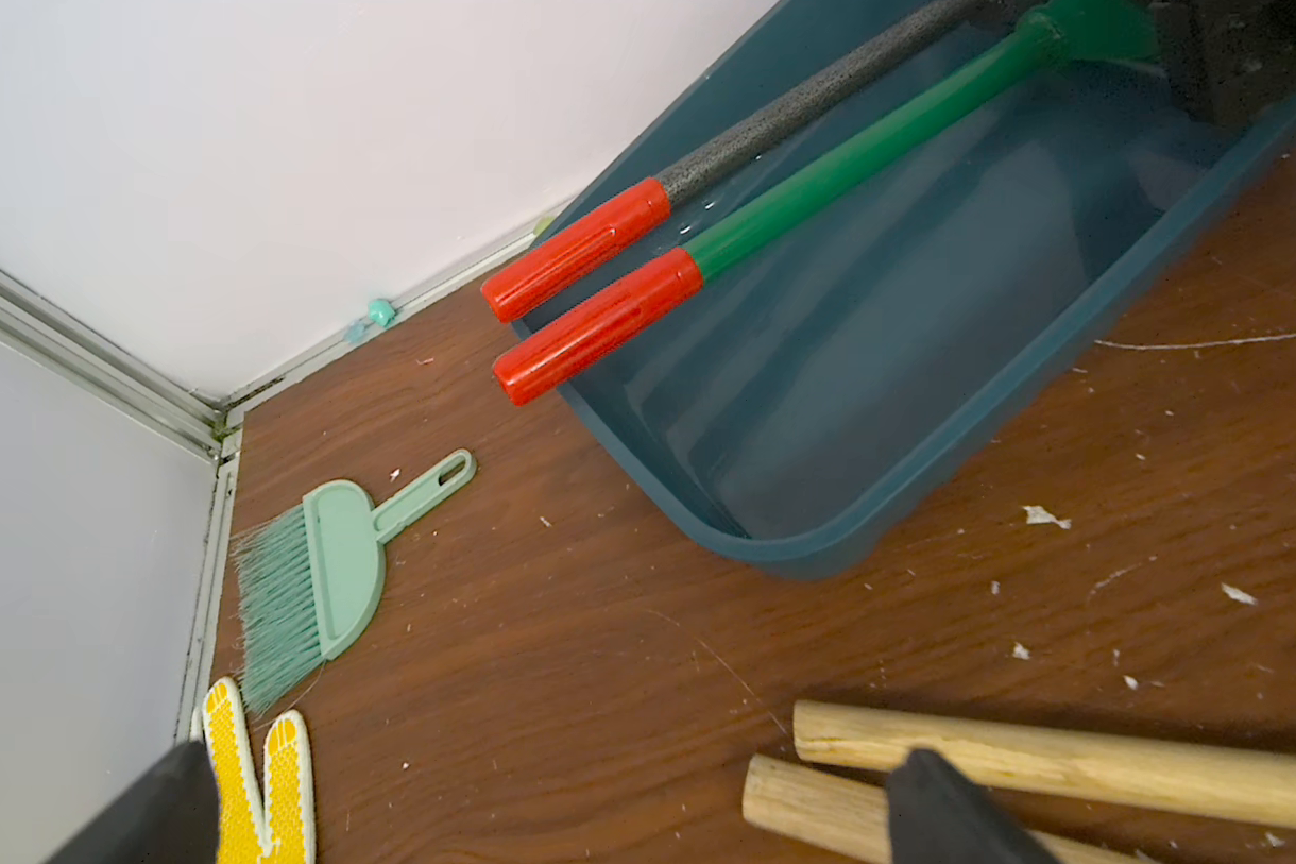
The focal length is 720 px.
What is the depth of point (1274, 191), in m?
0.313
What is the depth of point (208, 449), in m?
0.638
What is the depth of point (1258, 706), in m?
0.236
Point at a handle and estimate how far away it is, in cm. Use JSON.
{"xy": [431, 489], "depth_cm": 45.7}
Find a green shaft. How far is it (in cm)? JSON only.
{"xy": [1034, 46], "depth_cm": 34.0}
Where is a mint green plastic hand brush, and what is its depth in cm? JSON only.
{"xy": [311, 559], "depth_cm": 46.8}
